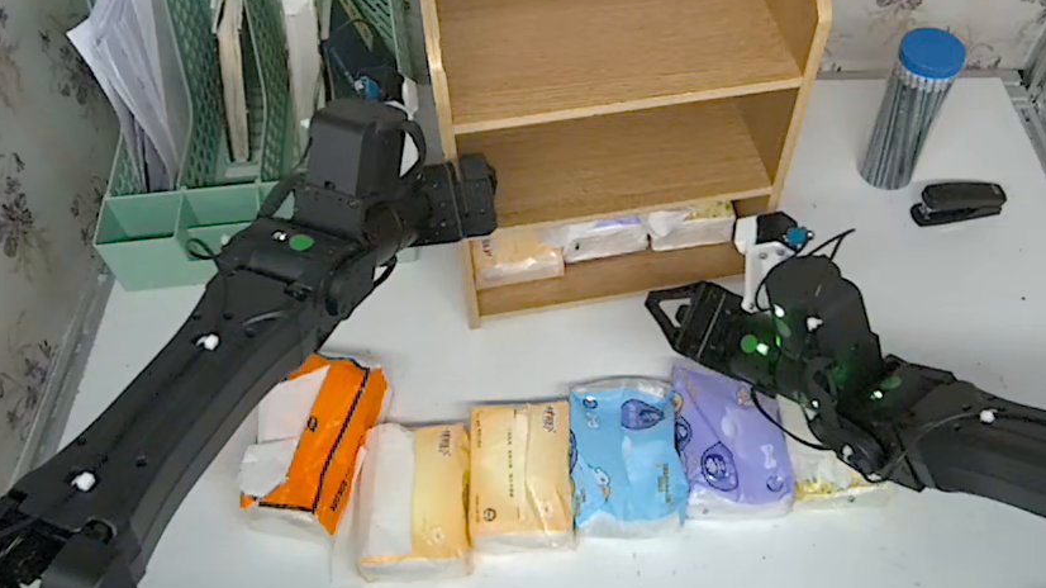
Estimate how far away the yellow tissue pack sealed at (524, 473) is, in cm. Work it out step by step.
Real span: about 9.9 cm
Opposite edges: (470, 473), (578, 473)
Apparent span = 578 - 470 = 108 px
Focal length: about 930 px
Distance = focal length * real span / apparent span = 930 * 9.9 / 108 = 85.2 cm
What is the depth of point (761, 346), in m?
0.749
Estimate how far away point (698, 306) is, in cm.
78.5
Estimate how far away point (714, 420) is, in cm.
86.7
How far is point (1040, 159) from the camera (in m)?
1.167
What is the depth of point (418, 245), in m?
0.752
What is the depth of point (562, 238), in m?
0.991
